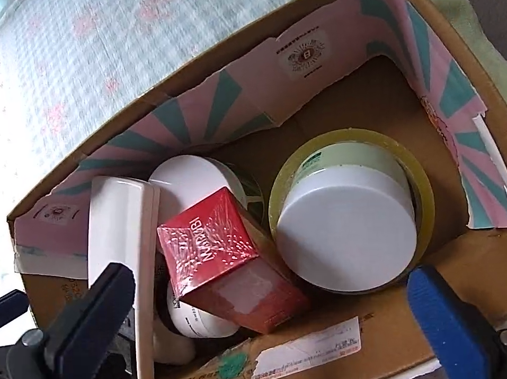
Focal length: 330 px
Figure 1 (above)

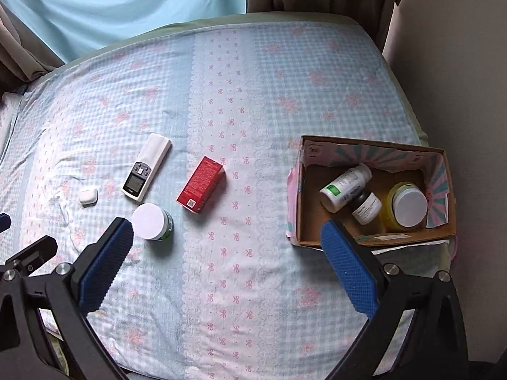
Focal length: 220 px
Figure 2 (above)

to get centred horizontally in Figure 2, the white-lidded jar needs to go right.
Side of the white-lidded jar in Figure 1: right.
